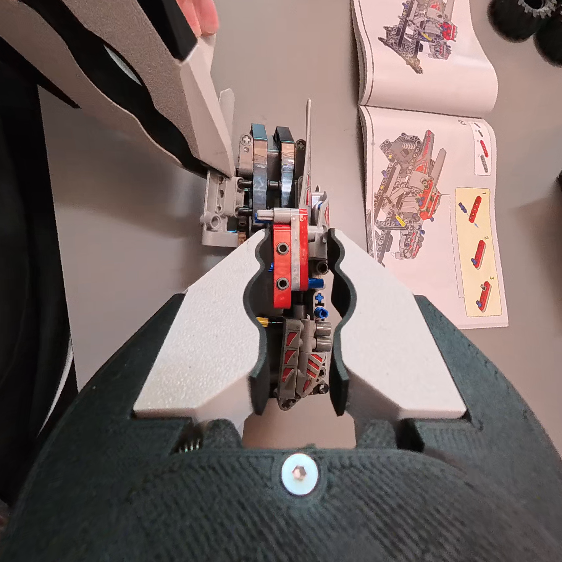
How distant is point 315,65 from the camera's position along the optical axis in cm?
25.1

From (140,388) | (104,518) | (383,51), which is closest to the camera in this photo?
(104,518)

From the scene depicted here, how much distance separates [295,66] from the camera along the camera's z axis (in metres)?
0.248

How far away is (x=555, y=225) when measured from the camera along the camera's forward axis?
0.276m

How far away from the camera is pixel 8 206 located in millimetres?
206

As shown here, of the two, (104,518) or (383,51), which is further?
(383,51)

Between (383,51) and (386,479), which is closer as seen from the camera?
(386,479)

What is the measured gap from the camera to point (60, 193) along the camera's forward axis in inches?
8.44

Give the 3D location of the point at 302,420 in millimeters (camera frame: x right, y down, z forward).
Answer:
(17, 99, 228)

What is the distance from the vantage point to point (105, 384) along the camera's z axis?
0.071 metres

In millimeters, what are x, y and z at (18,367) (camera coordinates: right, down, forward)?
(-159, 51, 204)

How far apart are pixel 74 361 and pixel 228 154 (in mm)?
165

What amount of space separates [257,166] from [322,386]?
0.127 meters

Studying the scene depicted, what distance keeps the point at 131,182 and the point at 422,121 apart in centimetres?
24.1

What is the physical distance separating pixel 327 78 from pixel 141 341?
0.876 ft

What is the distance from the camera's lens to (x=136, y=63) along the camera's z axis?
0.357 feet

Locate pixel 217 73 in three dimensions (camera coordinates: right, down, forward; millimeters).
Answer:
(-50, -166, 237)

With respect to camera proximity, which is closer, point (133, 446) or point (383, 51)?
point (133, 446)

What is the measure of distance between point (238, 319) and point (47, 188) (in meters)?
0.210

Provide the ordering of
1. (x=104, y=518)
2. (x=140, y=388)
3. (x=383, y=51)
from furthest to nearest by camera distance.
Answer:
(x=383, y=51), (x=140, y=388), (x=104, y=518)

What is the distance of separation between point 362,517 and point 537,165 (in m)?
0.365

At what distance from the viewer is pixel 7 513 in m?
0.264

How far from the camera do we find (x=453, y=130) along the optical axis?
0.830 ft
